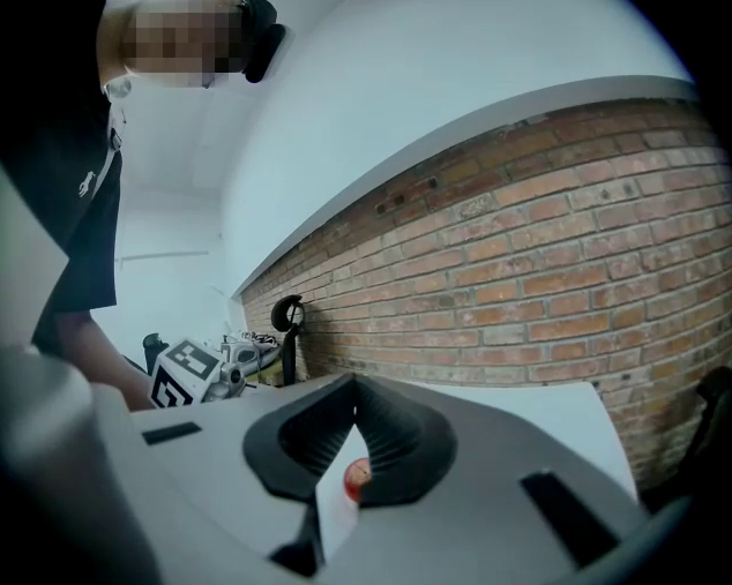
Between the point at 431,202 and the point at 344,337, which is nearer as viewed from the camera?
the point at 431,202

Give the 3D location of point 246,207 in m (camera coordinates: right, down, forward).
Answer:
(-0.888, -0.636, 1.082)

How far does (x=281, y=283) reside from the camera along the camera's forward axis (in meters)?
1.095

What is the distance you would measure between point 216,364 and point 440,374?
0.550m

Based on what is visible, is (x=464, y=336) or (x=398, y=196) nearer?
(x=464, y=336)

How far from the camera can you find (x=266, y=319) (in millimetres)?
1384

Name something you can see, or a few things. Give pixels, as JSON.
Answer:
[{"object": "apple", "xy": [358, 472]}]

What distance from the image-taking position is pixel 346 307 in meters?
0.716

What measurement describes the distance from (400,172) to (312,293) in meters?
0.664

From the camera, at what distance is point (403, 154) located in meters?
0.361

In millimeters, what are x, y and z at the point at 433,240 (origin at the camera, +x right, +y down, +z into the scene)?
(189, -146, 464)

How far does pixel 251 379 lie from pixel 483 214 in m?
1.315

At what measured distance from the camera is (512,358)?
358mm

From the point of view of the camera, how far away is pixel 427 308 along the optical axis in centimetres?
50.1

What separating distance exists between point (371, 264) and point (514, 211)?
45.2 centimetres

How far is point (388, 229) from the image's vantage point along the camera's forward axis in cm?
54.9

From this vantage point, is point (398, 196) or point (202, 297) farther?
point (202, 297)

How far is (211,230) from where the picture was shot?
1817 millimetres
